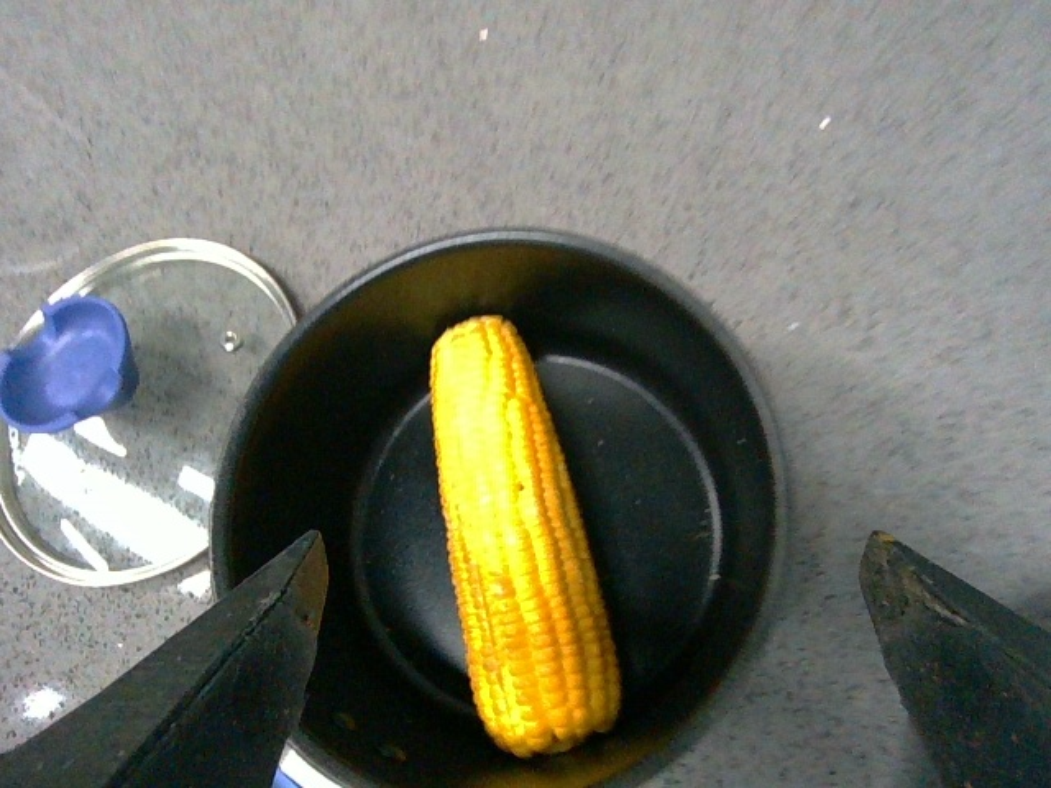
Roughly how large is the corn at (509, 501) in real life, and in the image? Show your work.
Real size ~ 15.1 cm
Edge pixels: (473, 320), (559, 751)
Apparent size = sqrt((559 - 473)**2 + (751 - 320)**2) = 439 px
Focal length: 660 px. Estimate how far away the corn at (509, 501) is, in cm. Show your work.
Depth = focal length * real size / apparent size = 660 * 15.1 / 439 = 22.7 cm
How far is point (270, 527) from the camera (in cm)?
21.8
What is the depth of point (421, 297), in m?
0.228
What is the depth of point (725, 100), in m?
0.310
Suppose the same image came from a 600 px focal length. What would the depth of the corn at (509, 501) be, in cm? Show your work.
Depth = focal length * real size / apparent size = 600 * 15.1 / 439 = 20.6 cm
